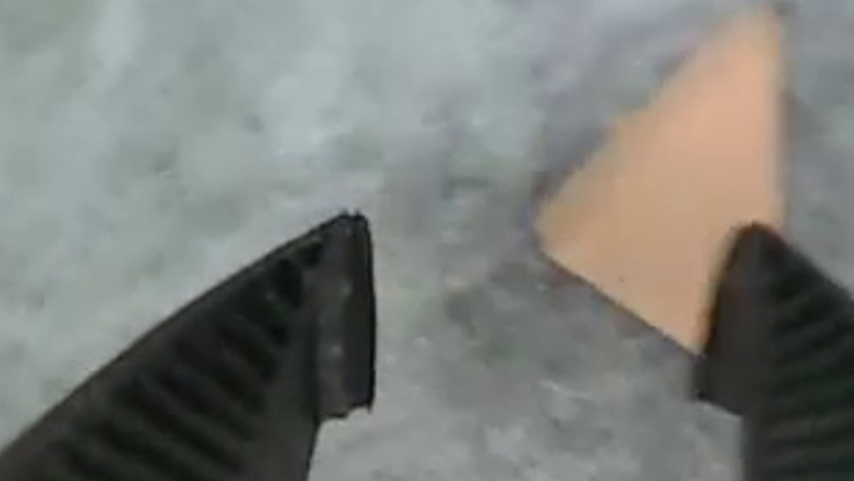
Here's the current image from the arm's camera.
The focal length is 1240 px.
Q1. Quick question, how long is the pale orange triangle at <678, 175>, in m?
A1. Approx. 0.035m

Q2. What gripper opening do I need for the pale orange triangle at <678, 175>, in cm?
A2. Approx. 2.2cm

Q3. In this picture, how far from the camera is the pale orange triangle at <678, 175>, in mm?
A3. Approx. 139mm

